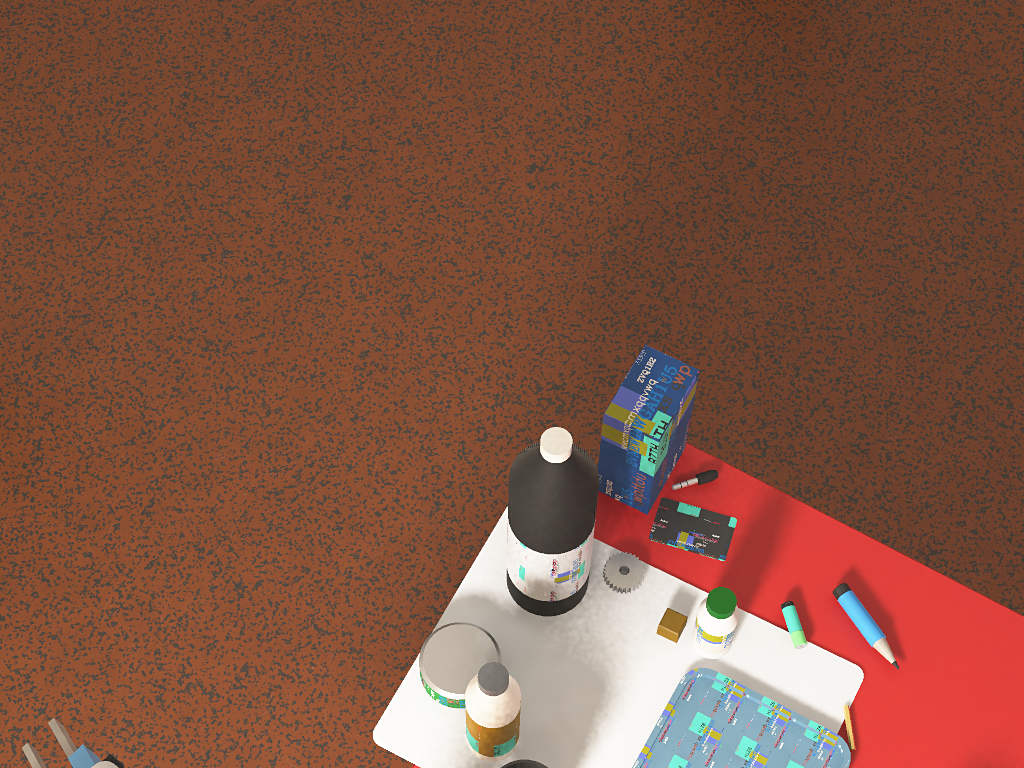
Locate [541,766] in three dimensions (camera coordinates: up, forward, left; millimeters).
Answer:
(-367, 1916, -28)

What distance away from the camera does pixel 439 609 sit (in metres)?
2.86

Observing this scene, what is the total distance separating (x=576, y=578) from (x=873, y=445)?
1.06m

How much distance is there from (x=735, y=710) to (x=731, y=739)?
0.105ft

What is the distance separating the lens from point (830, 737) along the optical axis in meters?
2.04

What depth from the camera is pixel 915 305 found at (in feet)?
10.26

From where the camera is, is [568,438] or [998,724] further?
[998,724]

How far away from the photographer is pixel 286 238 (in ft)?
10.42

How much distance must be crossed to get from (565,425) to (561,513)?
1.10m

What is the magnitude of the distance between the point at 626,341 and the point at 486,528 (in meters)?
0.39

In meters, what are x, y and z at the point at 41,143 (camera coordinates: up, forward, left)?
(0.393, 3.263, 0.768)

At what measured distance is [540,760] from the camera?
203.9cm

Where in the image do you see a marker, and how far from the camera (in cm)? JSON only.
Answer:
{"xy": [863, 621], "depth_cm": 210.3}

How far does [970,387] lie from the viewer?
3.05 m

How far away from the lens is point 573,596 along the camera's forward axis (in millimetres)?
2094

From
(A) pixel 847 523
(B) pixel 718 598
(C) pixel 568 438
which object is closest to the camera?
(C) pixel 568 438

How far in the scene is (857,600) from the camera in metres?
2.12

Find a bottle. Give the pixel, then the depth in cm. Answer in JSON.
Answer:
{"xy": [551, 524], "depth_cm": 192.5}

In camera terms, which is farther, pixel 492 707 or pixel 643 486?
pixel 643 486
